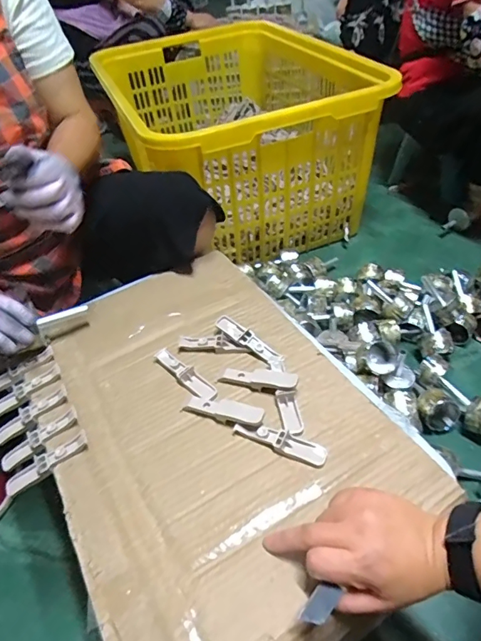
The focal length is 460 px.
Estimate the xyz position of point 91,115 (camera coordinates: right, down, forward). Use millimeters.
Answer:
(-236, -325, 723)

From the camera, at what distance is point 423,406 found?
794 mm

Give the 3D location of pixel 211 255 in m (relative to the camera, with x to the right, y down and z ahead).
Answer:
(-0.047, -0.105, 0.733)

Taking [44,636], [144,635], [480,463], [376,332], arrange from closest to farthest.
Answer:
[144,635] → [44,636] → [480,463] → [376,332]

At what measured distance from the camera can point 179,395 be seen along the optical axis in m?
0.539

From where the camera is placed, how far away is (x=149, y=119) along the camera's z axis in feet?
5.301

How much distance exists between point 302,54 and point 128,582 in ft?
4.503

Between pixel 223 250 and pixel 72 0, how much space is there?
1.305 meters

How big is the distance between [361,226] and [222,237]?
16.56 inches

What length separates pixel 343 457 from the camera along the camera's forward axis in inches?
18.40

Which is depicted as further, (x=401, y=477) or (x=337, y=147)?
(x=337, y=147)

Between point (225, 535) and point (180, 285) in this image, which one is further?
point (180, 285)

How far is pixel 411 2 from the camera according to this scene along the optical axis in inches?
45.25

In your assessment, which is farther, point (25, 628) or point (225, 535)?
point (25, 628)

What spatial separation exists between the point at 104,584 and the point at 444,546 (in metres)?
0.288

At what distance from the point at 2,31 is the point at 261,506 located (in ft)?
2.283

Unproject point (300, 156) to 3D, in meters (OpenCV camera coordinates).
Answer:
(0.138, -0.379, 1.055)

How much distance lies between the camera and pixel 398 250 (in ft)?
4.066

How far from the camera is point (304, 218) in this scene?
1176 mm

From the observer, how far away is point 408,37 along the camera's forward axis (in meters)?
1.199

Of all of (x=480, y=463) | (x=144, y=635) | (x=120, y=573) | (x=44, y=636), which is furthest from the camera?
(x=480, y=463)

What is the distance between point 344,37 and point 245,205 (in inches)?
35.43

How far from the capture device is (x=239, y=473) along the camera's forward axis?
1.510 feet
